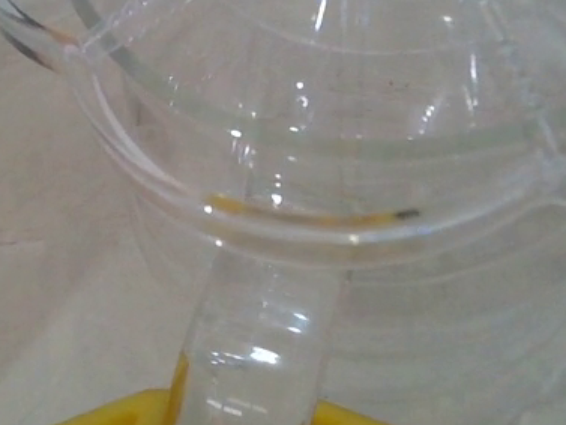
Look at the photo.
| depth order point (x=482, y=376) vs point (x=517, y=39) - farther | point (x=517, y=39) |
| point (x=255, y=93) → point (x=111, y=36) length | 5 cm |
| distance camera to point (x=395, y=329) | 14 cm |
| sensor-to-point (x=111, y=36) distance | 18 cm |
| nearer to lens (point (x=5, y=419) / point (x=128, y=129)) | point (x=5, y=419) |
